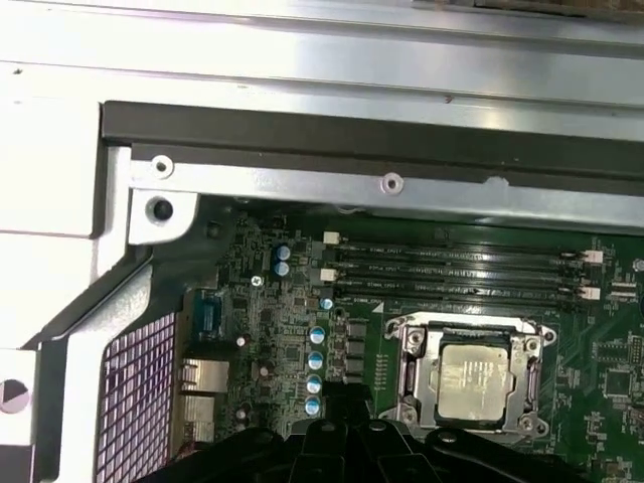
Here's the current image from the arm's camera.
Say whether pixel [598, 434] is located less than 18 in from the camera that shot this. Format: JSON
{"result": true}
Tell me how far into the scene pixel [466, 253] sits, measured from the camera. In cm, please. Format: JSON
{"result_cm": 23.8}
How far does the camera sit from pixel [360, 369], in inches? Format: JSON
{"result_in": 9.3}
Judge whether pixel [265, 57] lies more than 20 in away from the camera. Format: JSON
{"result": false}
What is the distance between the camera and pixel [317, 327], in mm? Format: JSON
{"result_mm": 238}
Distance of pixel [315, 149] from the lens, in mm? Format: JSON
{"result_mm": 86}
